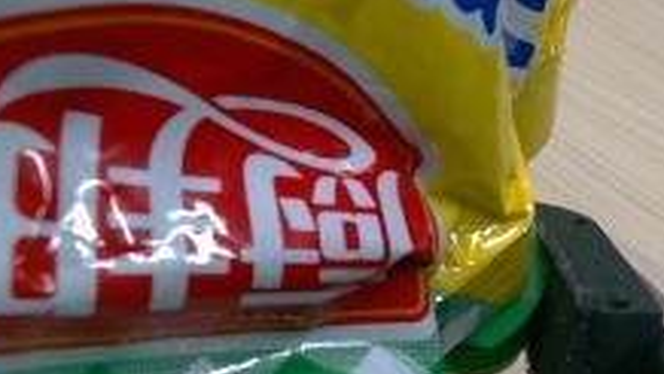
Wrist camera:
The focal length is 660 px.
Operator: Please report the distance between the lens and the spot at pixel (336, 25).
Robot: ~63 millimeters
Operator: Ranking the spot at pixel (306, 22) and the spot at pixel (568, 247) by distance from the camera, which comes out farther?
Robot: The spot at pixel (568, 247)
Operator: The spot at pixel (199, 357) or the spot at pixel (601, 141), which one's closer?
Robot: The spot at pixel (199, 357)
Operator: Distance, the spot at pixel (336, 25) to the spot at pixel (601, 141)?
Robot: ~273 millimeters
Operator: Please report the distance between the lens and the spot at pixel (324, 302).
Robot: ~63 millimeters
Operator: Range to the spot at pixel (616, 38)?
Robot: ~377 millimeters
